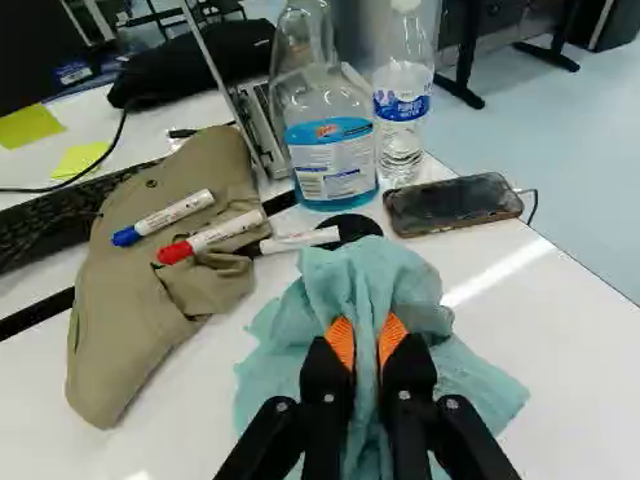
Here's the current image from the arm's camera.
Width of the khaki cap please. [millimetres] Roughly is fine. around 286 mm
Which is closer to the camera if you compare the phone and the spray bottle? the spray bottle
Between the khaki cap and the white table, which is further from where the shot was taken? the khaki cap
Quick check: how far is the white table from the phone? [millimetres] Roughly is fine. around 285 mm
